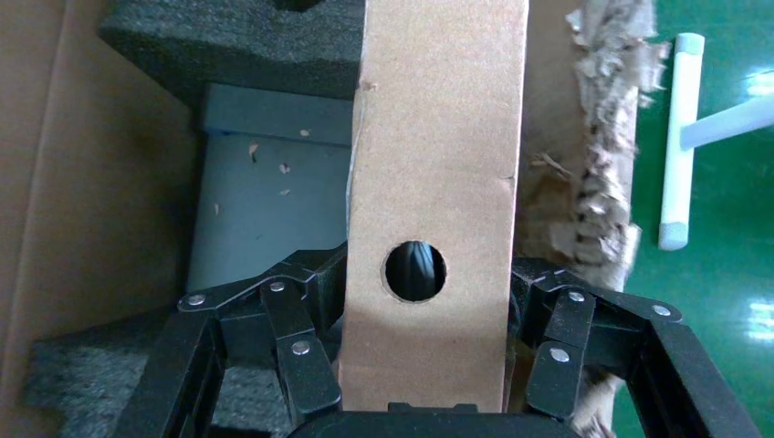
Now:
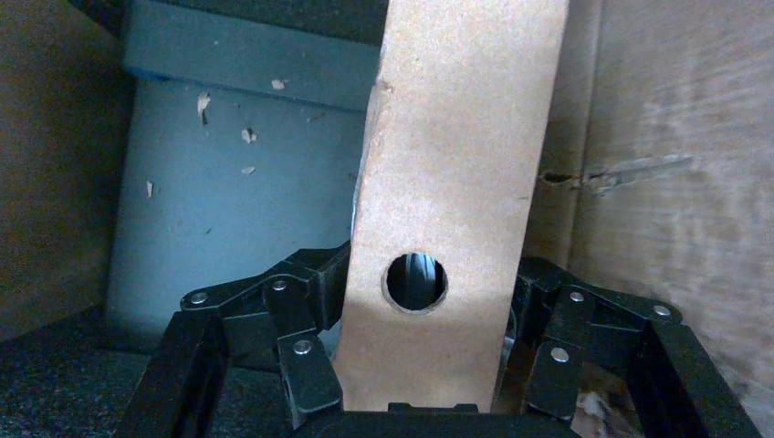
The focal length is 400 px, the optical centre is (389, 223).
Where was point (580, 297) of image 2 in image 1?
on the gripper
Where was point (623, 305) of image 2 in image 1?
on the gripper
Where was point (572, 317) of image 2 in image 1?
on the gripper
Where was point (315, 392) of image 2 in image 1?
on the gripper
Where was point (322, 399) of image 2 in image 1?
on the gripper
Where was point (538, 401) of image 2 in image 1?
on the gripper
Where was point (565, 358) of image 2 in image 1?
on the gripper
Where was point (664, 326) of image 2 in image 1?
on the gripper
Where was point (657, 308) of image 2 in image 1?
on the gripper
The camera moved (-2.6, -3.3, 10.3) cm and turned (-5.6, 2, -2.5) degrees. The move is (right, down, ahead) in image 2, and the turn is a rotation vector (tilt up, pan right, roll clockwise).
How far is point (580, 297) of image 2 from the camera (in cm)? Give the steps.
Match in image 1: it moves with the camera, so can't triangulate
Depth by eye ≈ 10.9 cm
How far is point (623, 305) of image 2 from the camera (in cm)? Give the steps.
Match in image 1: it moves with the camera, so can't triangulate
Depth by eye ≈ 10.6 cm
